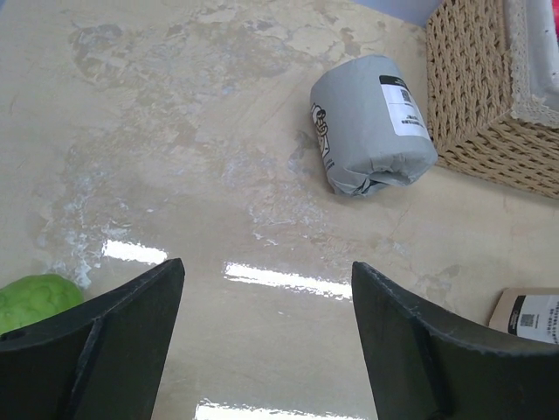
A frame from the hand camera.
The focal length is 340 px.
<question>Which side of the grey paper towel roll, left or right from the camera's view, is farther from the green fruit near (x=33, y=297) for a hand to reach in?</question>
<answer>right</answer>
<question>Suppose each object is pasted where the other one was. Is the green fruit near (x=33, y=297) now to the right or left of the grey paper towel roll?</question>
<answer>right</answer>
